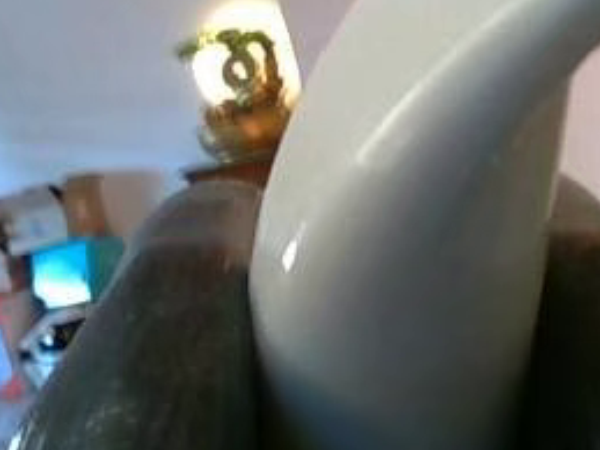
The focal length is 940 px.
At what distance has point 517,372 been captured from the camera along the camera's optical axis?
66mm

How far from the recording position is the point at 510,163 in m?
0.058

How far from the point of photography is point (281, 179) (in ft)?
0.220

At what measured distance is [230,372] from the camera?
6.5 centimetres

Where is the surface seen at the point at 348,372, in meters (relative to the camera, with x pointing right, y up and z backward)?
(0.003, -0.010, -0.063)

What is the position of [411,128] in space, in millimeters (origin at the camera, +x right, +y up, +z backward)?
(7, 6, -57)

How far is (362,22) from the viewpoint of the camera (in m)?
0.068

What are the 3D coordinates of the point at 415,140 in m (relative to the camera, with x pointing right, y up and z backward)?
(0.007, 0.005, -0.057)

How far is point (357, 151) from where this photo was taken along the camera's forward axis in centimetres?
5.9

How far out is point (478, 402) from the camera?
0.212 ft

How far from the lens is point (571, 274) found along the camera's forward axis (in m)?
0.071

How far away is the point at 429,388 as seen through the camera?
63mm
